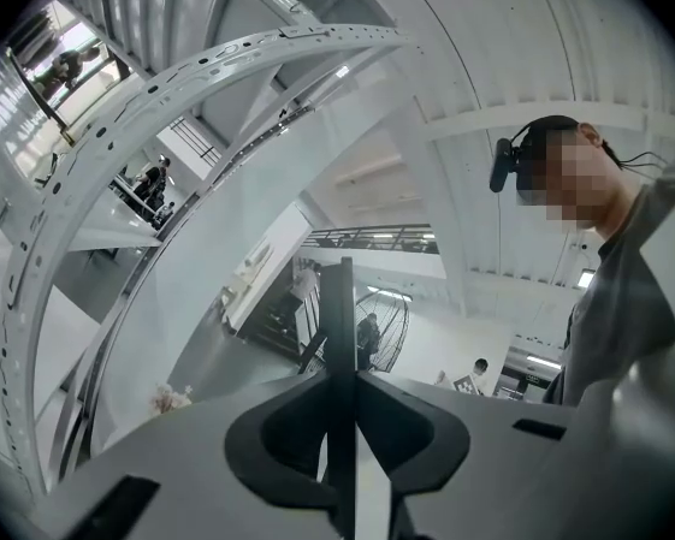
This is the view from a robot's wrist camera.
A straight line from the surface at (424,331) to the surface at (226,302) would be 376 centimeters long.
The distance from the camera to the surface at (224,342) comes out to 237 centimeters.
Seen from the camera, of the surface at (347,369) and the surface at (428,256) the further one is the surface at (428,256).
Looking through the camera, the surface at (226,302) is about 291 centimeters away.
The camera sees the surface at (499,343) at a depth of 241 centimeters.
